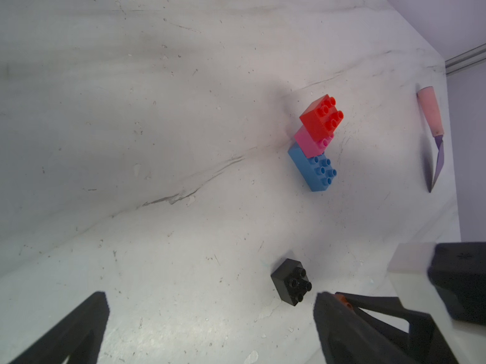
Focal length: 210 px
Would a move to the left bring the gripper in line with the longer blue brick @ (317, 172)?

no

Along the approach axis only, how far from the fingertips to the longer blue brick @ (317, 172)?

0.174m

